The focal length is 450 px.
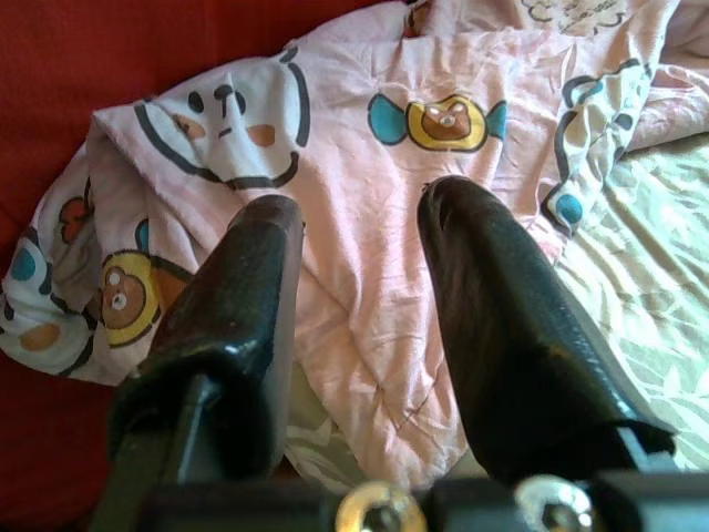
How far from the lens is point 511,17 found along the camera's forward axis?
1.934 ft

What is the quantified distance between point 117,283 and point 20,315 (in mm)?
108

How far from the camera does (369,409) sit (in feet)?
1.100

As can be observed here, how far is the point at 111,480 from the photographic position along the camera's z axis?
0.061 meters

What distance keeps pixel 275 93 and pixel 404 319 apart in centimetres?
23.4

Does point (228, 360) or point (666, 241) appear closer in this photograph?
point (228, 360)

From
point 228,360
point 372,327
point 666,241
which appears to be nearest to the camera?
point 228,360

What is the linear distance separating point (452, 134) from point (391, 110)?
62mm

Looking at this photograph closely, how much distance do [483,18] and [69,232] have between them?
1.862ft

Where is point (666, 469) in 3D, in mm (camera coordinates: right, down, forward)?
(44, 29, 61)

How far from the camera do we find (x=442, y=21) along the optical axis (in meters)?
0.558

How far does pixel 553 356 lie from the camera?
0.236 feet

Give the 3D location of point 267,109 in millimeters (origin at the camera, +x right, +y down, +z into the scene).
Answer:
(-75, -138, 394)

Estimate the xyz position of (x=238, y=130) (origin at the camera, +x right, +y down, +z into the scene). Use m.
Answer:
(-0.097, -0.115, 0.381)

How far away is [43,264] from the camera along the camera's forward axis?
1.277 feet

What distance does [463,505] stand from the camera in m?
0.052

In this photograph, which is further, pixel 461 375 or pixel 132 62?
pixel 132 62

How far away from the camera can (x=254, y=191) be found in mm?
368

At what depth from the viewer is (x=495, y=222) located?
76mm

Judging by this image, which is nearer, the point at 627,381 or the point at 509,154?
the point at 627,381

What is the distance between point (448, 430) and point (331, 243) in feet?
0.549

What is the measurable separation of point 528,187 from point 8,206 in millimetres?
471

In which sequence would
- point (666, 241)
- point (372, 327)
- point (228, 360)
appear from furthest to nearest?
point (666, 241) > point (372, 327) > point (228, 360)
